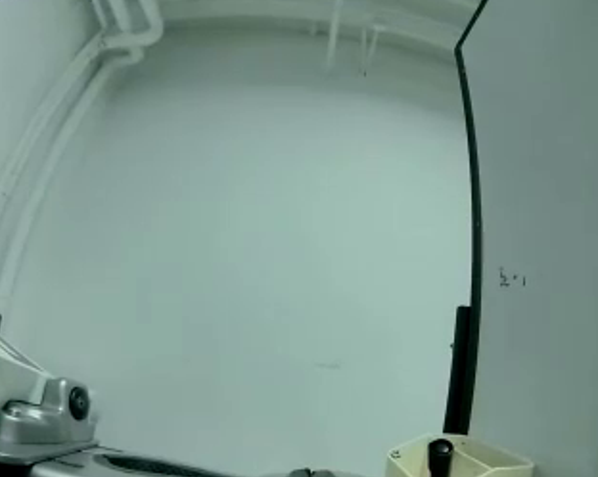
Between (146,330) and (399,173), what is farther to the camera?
(399,173)

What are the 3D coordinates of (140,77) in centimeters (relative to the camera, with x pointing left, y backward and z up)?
(123.5, -216.8, 134.8)

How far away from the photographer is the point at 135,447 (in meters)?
1.14

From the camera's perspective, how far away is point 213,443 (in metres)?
1.16

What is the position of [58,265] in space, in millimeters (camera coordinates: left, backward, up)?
(1492, -1530, -79)

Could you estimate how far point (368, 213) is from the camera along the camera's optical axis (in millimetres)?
1656

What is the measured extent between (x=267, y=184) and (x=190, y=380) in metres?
1.16

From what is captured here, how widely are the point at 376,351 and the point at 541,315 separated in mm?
1225

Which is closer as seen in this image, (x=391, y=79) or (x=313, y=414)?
(x=313, y=414)

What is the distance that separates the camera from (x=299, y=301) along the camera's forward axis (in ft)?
4.74

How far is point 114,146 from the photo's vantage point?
6.154 feet

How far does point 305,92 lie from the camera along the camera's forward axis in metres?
2.05

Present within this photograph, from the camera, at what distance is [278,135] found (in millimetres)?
1878

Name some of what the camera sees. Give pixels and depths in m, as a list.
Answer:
- marker [441,460]: 0.157 m

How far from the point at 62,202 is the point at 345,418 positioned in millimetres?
2226

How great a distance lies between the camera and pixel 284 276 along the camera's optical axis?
58.99 inches

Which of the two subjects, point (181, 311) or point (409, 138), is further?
point (409, 138)

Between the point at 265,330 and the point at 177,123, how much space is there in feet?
4.97
